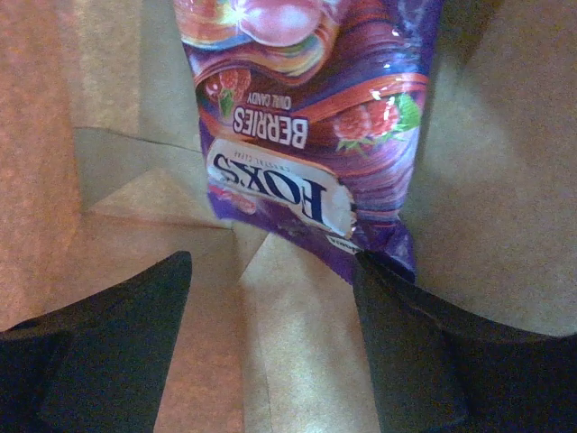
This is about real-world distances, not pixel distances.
Query: how far is it the spot at (413, 82) to the spot at (435, 386)
No need to be exact.
Result: ~0.08 m
Query: how far is it the spot at (329, 173) to the spot at (469, 26)
No need to be exact.
Result: ~0.06 m
Query: how far is it the spot at (380, 139) to the spot at (105, 349)
No need to be exact.
Result: ~0.09 m
Query: Give the depth of the spot at (329, 173) relative to the camera. No need to be exact.
Result: ~0.13 m
Query: Is the spot at (469, 26) in excess of 0.05 m from the lens?
Result: yes
Query: distance from camera to the spot at (350, 192)? No need to be exact.
Result: ~0.12 m
Query: Work out how far the spot at (380, 139) is from the camera's viewpoint. No need to be exact.
Result: ~0.11 m
Query: Give the depth of the spot at (435, 386) relative to the camera. No need to be exact.
Result: ~0.07 m
